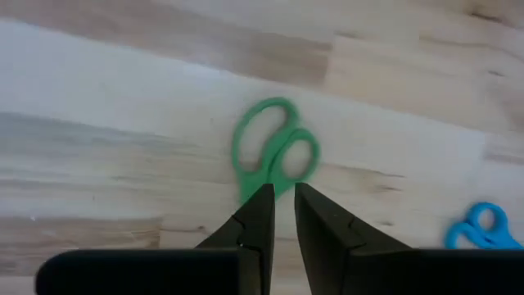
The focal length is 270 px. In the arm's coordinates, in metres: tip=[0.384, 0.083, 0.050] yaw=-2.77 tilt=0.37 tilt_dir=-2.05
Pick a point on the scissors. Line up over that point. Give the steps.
Scissors: pixel (270, 174)
Spot straight below the gripper: (255, 172)
Offset right in the picture ≈ 0.009 m
Offset up in the picture ≈ -0.001 m
Picture right, in the arm's axes = (cos(yaw), sin(yaw)) = (cos(-2.77), sin(-2.77)) = (-0.932, -0.363)
Picture up, in the arm's axes = (-sin(yaw), cos(yaw)) = (0.363, -0.932)
Move = offset right · picture right + offset up · picture up = 0.009 · (-0.932, -0.363) + (-0.001) · (0.363, -0.932) = (-0.009, -0.002) m
New position = tip + move = (0.384, 0.083) + (-0.009, -0.002) = (0.375, 0.081) m
Length of the move = √((-0.009)² + (-0.002)²) = 0.009 m
Lined up to begin with (within 0.02 m)? 0.009 < 0.02, so yes
